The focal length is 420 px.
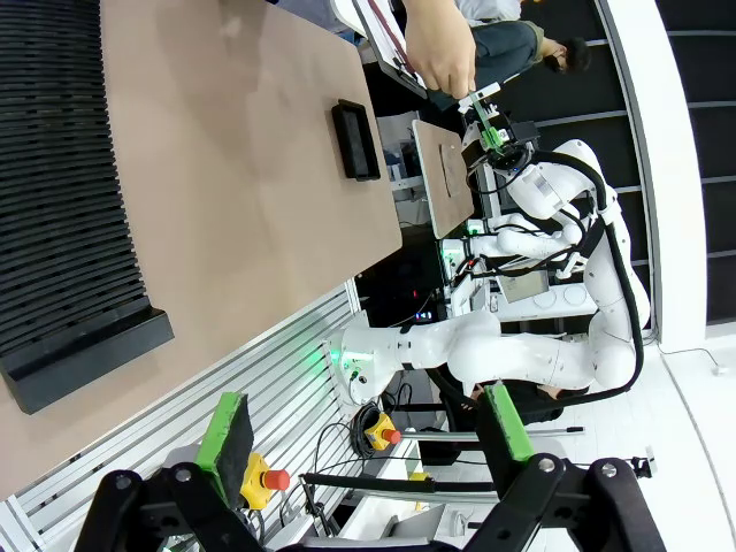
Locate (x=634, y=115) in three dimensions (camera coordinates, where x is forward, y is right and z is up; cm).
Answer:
(355.9, 283.9, 177.4)

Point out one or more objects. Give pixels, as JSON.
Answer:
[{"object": "PCB", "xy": [489, 90]}]

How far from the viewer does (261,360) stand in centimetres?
80.3

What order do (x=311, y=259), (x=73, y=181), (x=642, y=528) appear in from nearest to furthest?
(x=642, y=528)
(x=73, y=181)
(x=311, y=259)

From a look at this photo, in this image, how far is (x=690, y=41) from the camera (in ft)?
9.606

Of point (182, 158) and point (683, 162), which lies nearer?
point (182, 158)

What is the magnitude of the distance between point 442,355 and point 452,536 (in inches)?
22.59

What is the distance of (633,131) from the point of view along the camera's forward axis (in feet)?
12.134

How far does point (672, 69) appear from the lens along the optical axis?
3.093 m

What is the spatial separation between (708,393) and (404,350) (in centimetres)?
385.9

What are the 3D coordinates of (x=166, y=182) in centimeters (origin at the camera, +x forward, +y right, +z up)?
(45.5, -24.3, 12.1)

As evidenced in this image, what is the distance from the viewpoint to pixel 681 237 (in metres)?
3.548

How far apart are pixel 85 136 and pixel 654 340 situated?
5305 mm

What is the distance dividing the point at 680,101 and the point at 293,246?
4.557 m

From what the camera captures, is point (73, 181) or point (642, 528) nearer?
point (642, 528)

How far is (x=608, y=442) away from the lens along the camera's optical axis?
3038 millimetres

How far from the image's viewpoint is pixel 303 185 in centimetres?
73.4

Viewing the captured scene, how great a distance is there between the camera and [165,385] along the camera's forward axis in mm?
421
